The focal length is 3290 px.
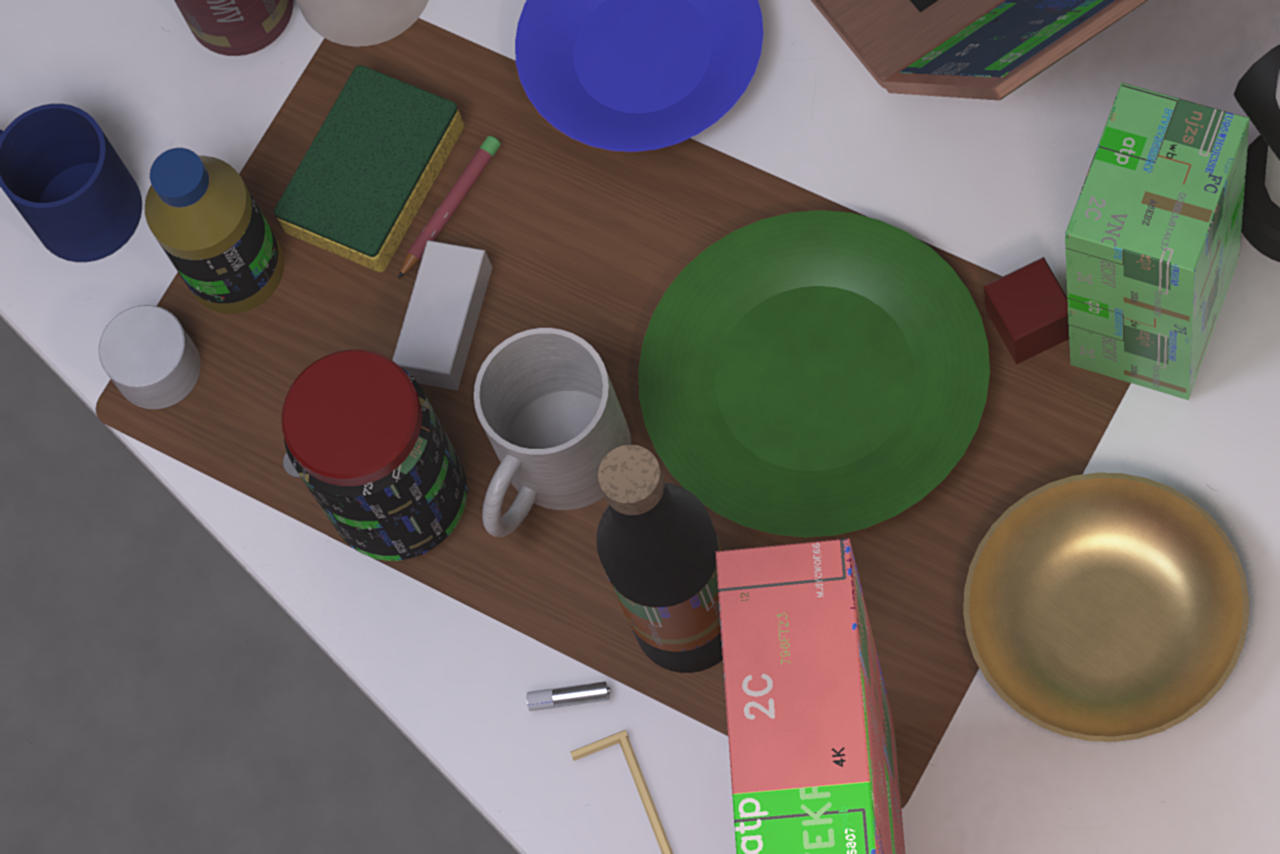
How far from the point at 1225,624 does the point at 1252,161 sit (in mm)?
263

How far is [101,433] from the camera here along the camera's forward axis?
2.871 meters

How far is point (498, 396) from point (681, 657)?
178 mm

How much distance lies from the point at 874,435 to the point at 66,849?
3.793ft

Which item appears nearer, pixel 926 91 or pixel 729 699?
pixel 729 699

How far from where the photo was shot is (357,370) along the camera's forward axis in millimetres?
1733

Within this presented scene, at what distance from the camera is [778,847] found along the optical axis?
4.691ft

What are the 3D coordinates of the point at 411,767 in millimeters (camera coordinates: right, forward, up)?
(-189, 2722, -281)

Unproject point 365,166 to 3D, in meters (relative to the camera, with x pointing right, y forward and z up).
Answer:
(-0.158, 1.893, 0.150)

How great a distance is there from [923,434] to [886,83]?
213mm

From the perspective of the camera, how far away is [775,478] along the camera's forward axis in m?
1.811

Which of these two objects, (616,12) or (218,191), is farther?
(616,12)

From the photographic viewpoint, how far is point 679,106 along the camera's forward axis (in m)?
1.903

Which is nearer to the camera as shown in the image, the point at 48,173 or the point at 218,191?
the point at 218,191

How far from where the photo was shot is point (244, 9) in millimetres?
1912

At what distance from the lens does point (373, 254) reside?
6.147ft

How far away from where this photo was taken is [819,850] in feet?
4.681

